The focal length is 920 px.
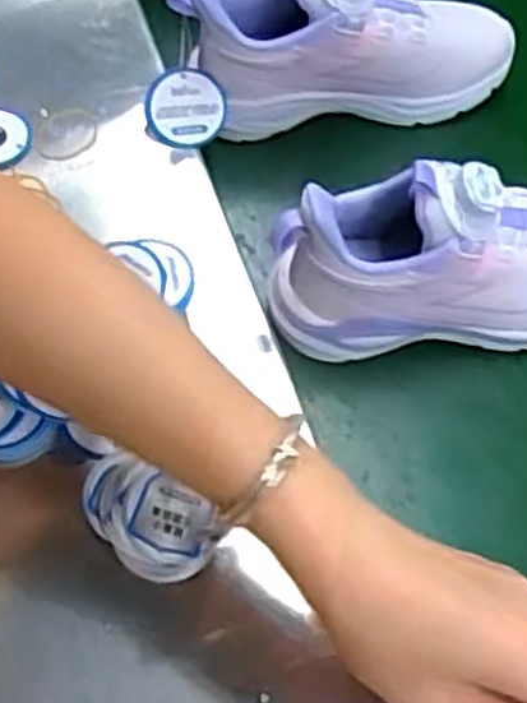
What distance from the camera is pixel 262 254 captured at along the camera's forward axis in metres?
0.576

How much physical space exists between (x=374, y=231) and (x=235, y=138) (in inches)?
5.05

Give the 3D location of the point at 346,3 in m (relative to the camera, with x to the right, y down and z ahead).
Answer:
(0.048, -0.205, 0.542)

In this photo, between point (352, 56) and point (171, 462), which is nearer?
point (171, 462)

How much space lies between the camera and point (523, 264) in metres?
0.507

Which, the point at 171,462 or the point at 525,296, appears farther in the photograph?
the point at 525,296

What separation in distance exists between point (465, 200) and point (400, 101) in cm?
16.9

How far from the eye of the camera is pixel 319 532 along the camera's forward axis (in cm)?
33.9

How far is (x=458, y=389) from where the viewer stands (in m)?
0.538

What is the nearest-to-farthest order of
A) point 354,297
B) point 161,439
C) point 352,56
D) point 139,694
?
point 161,439
point 139,694
point 354,297
point 352,56

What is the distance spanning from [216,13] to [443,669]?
38.6 cm

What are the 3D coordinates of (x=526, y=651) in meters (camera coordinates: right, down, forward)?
(0.094, 0.107, 0.332)

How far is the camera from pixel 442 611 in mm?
334

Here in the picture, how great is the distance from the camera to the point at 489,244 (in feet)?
1.587

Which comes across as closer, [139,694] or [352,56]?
[139,694]

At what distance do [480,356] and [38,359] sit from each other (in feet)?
0.936

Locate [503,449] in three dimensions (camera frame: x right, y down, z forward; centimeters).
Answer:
(13.5, 5.6, 52.6)

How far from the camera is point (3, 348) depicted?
371mm

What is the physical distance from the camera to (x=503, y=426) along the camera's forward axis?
1.744 feet

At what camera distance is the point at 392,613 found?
0.335 m

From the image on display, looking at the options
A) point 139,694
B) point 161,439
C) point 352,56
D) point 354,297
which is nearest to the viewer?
point 161,439

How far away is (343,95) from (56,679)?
0.393 m

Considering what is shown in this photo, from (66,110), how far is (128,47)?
69mm
